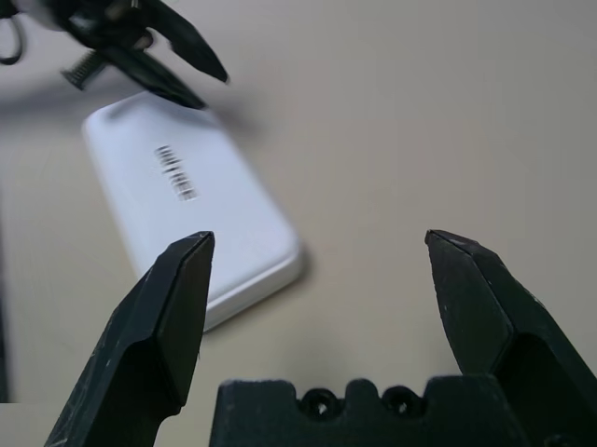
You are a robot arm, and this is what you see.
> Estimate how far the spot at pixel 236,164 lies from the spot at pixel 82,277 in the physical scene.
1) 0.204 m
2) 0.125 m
2
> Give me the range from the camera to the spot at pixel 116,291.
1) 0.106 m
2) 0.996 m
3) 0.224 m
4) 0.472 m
3
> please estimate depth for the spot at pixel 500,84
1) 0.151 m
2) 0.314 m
2
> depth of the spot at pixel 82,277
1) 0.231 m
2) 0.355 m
1
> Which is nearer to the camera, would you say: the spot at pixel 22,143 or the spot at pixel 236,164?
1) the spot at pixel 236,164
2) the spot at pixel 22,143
1
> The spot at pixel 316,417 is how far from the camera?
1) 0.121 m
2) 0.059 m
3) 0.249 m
2
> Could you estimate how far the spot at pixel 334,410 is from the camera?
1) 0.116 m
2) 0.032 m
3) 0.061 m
3
